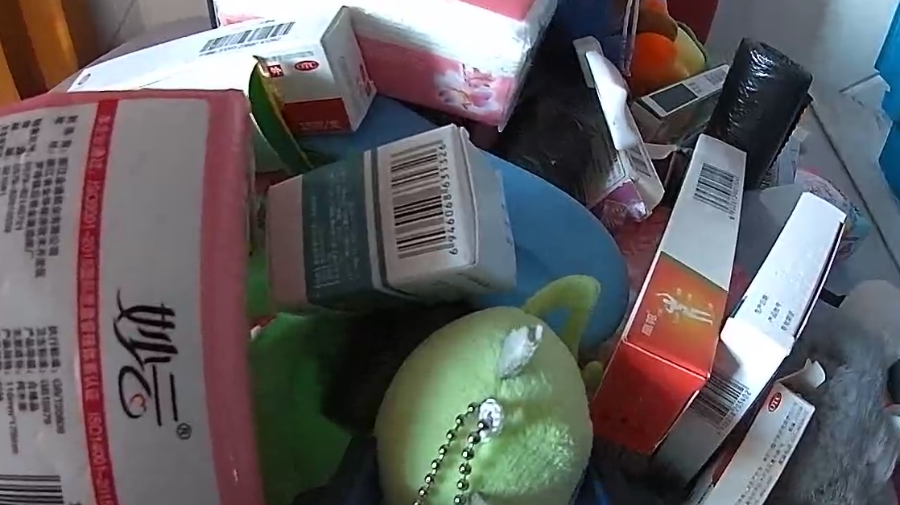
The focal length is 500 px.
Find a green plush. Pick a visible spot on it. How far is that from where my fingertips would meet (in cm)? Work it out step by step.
Where the fingertips would meet: at (472, 451), depth ~ 13.1 cm
Green plush: at (484, 446), depth ~ 8.9 cm
Forward = object depth - fingertip depth = 8.9 - 13.1 = -4.2 cm
Right of the fingertips ~ 0.2 cm
Down from the fingertips ~ -1.2 cm
Straight-line distance = sqrt(forward**2 + right**2 + down**2) = sqrt((-4.2)**2 + 0.2**2 + (-1.2)**2) = 4.4 cm
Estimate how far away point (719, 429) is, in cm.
12.8
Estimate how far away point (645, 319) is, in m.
0.119
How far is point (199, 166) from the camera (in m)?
0.075
